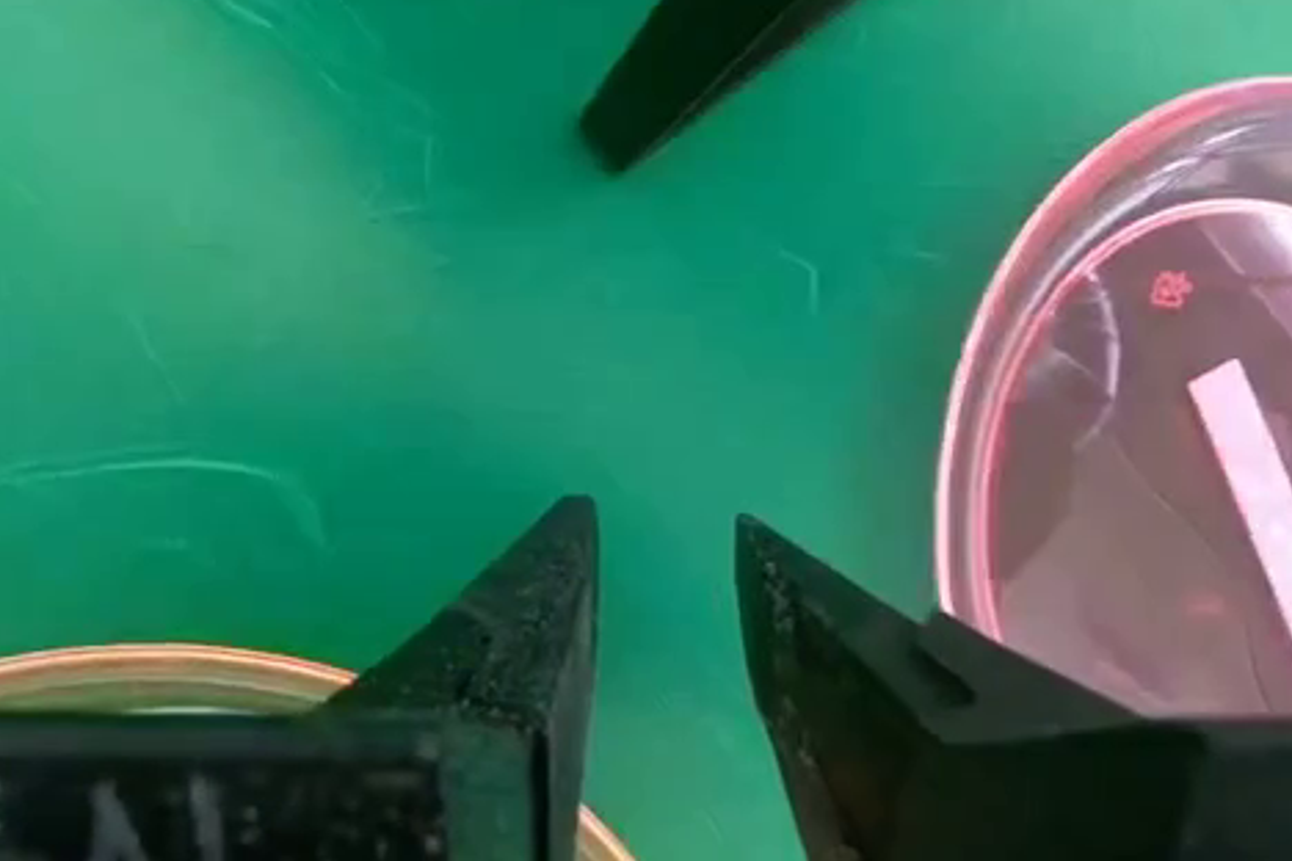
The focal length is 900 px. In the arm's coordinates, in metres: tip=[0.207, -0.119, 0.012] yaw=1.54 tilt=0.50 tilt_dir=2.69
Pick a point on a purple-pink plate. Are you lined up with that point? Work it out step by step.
Purple-pink plate: pixel (1227, 429)
Going straight down, the gripper lands at: (612, 514)
Gap right in the image: about 0.111 m
Gap up in the image: about 0.013 m
Image right, in the arm's axes = (cos(yaw), sin(yaw)) = (cos(1.54), sin(1.54)) = (0.031, 1.000)
Image up, in the arm's axes = (-sin(yaw), cos(yaw)) = (-1.000, 0.031)
Move = gap right * image right + gap up * image up = 0.111 * (0.031, 1.000) + 0.013 * (-1.000, 0.031) = (-0.010, 0.111) m
Goal = tip + move = (0.207, -0.119) + (-0.010, 0.111) = (0.197, -0.008) m
Distance to move = sqrt((-0.010)^2 + 0.111^2) = 0.111 m
Lined up (within 0.02 m)? 0.111 >= 0.02, so no
